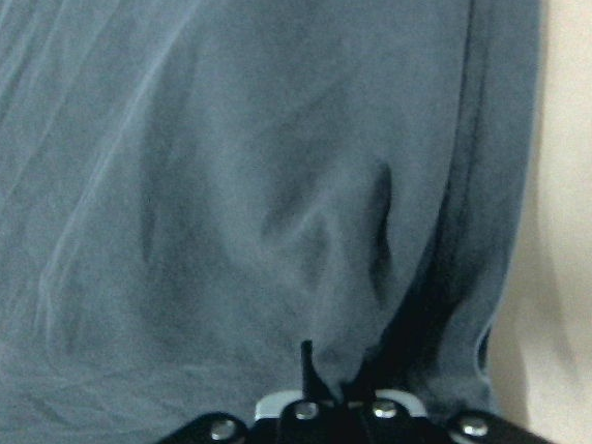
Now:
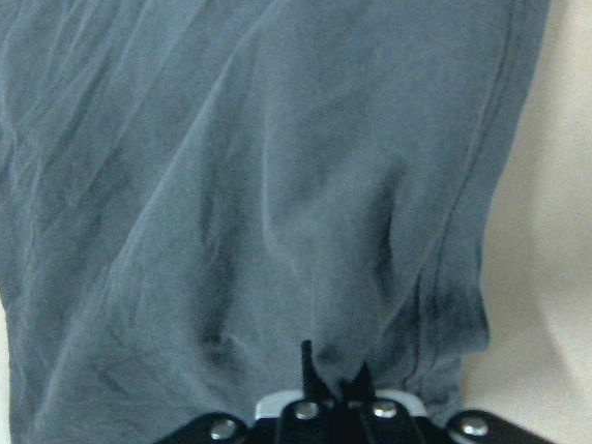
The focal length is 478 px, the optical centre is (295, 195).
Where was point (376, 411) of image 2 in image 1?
on the gripper
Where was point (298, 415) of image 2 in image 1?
on the gripper
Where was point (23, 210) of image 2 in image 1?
out of view
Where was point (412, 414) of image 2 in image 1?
on the gripper
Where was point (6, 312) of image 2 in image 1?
out of view
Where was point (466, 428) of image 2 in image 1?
on the gripper
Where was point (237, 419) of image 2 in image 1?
on the gripper
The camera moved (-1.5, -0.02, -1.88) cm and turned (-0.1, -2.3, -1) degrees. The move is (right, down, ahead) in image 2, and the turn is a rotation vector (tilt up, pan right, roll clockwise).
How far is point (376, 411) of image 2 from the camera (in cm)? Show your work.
Same point in image 1: it moves with the camera, so can't triangulate
Estimated depth ≈ 11.1 cm
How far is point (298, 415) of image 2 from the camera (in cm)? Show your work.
Same point in image 1: it moves with the camera, so can't triangulate
Estimated depth ≈ 10.9 cm
